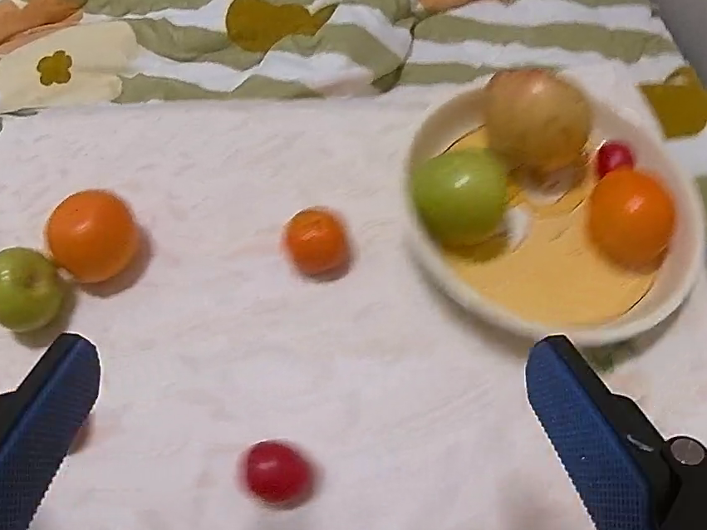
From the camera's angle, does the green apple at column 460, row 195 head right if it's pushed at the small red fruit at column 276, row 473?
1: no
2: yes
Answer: 1: no
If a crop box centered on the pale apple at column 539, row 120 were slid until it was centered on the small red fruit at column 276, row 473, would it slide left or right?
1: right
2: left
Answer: 2: left
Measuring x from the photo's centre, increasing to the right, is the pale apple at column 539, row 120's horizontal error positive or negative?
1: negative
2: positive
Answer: 2: positive
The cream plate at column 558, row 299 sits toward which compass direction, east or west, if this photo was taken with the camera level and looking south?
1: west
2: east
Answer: 1: west
